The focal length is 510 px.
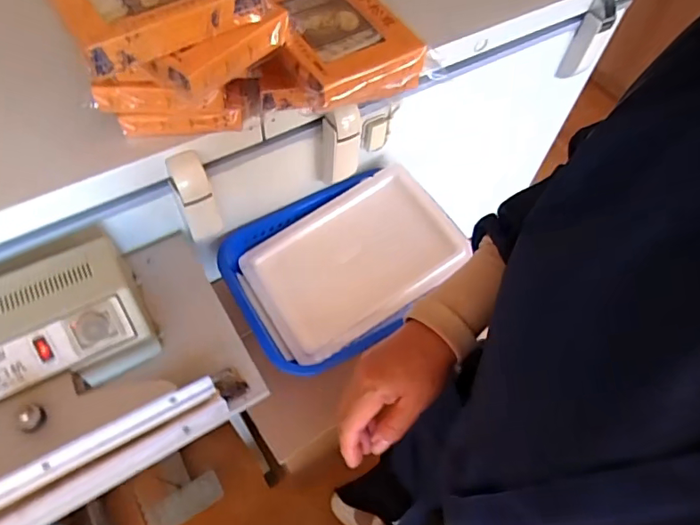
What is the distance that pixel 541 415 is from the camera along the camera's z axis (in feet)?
0.876

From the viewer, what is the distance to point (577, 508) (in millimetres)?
232

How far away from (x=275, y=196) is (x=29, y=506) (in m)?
0.568

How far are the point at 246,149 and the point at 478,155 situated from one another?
25.54 inches

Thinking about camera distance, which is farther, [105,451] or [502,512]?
[105,451]

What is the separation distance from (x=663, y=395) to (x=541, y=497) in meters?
0.079

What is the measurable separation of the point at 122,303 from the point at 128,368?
10.1 cm

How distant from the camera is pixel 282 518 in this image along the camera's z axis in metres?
1.144

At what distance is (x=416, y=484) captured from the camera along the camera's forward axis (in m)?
0.566

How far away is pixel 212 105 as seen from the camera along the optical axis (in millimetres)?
660

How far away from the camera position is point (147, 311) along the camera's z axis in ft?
2.369

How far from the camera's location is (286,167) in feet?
2.862

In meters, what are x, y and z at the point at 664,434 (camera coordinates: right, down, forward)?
(0.127, 0.070, 0.207)

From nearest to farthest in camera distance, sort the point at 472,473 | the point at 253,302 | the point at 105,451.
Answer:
1. the point at 472,473
2. the point at 105,451
3. the point at 253,302

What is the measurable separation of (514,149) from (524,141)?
1.16 inches

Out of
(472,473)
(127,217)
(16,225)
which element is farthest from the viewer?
(127,217)

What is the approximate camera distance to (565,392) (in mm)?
254

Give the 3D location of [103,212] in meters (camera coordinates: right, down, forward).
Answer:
(-0.338, -0.069, 0.701)

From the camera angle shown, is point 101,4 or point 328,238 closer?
point 101,4

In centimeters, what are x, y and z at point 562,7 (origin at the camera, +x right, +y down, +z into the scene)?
(38.6, -46.4, 92.9)

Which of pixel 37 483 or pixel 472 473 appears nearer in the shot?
pixel 472 473

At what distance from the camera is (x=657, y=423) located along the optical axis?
21.0 cm

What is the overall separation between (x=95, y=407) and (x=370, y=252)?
1.550ft
